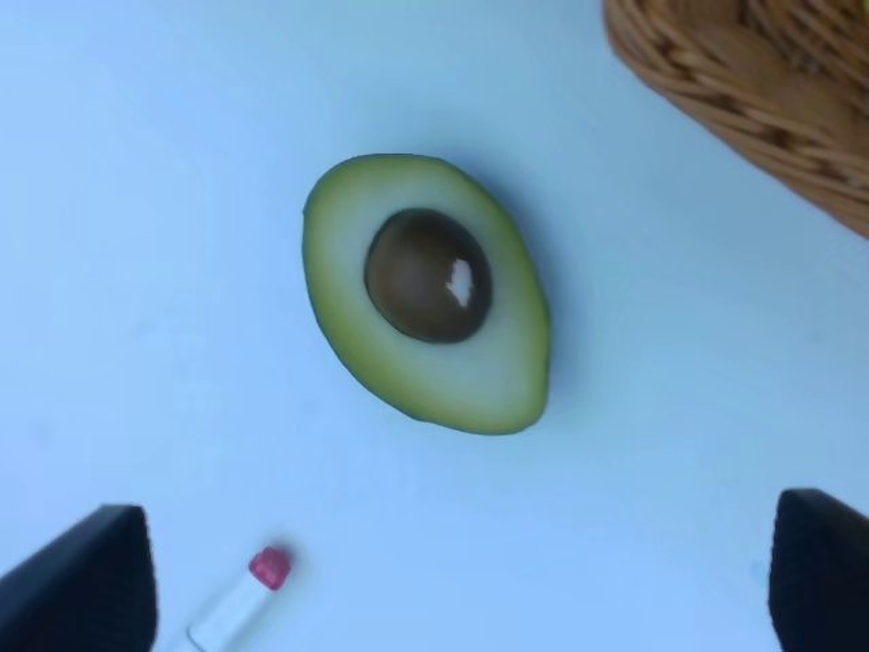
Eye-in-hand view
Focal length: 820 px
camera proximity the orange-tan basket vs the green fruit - The orange-tan basket
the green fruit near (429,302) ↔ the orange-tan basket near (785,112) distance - 10cm
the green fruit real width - 7cm
